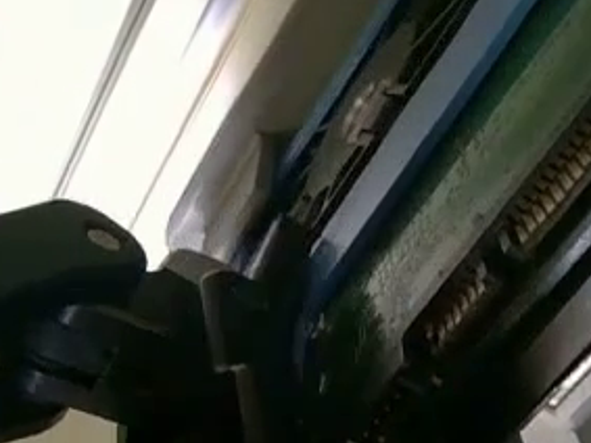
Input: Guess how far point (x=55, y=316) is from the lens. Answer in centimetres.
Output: 10.2 cm
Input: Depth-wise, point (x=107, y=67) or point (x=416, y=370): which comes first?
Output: point (x=416, y=370)
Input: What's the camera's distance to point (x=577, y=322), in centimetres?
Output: 9.9 cm
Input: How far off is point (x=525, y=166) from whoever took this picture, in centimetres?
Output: 10.1 cm
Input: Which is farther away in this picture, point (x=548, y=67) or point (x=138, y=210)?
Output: point (x=138, y=210)
